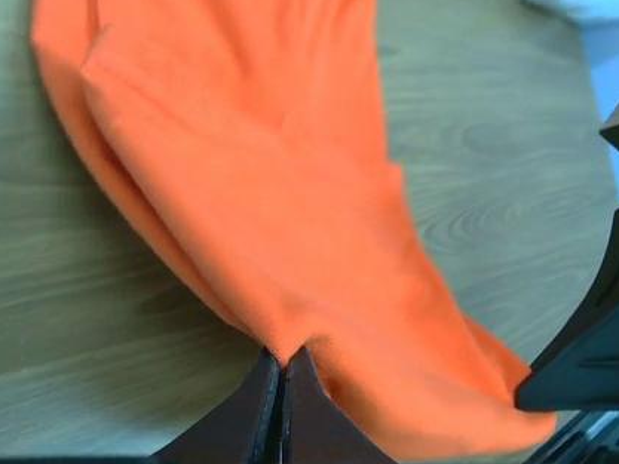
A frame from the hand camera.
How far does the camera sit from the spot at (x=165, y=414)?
approximately 23.9 centimeters

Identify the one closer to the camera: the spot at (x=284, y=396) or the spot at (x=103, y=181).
the spot at (x=284, y=396)

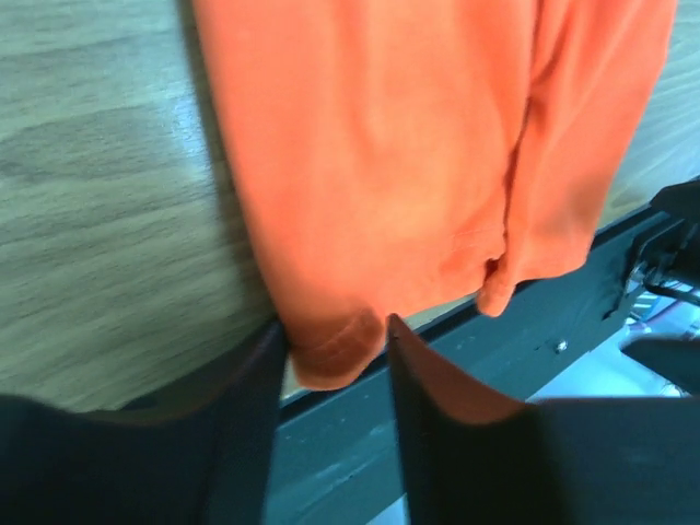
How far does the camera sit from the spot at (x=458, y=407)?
approximately 6.9 centimeters

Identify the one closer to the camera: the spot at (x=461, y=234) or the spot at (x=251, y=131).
the spot at (x=251, y=131)

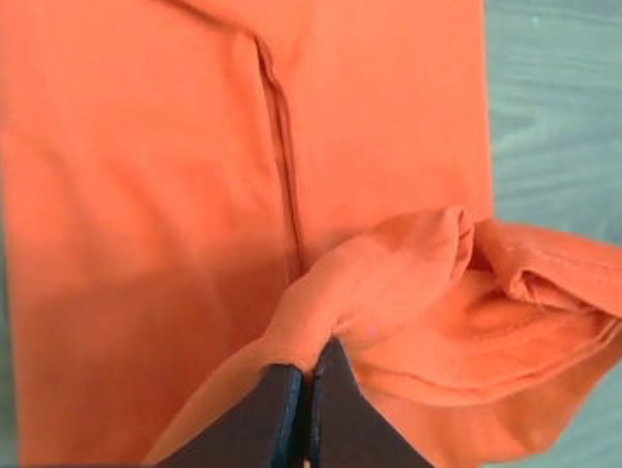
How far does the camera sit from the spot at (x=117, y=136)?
approximately 23.5 centimeters

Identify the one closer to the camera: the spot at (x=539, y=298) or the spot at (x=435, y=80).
the spot at (x=539, y=298)

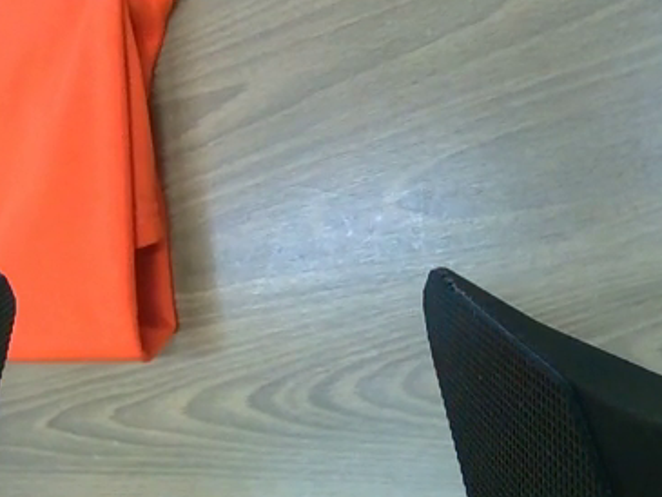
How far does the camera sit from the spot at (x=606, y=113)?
approximately 24.8 centimeters

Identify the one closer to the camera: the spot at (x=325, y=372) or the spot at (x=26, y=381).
the spot at (x=325, y=372)

